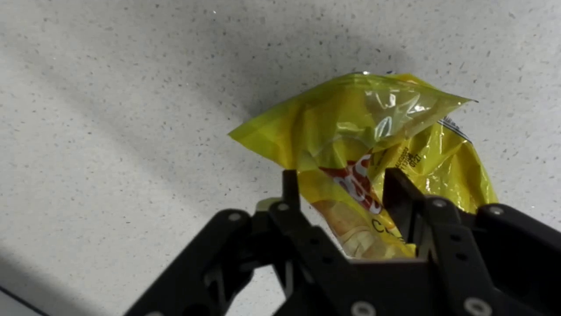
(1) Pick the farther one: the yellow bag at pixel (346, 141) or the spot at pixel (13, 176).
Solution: the spot at pixel (13, 176)
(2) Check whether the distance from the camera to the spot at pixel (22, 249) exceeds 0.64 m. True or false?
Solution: false
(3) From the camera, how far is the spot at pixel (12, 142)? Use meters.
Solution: roughly 0.27 m
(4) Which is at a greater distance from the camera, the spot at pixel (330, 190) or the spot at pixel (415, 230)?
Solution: the spot at pixel (330, 190)
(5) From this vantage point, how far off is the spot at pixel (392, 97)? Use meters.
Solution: roughly 0.16 m
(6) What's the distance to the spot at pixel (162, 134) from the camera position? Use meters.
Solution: roughly 0.24 m
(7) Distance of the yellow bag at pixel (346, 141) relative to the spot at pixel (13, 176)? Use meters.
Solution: roughly 0.30 m
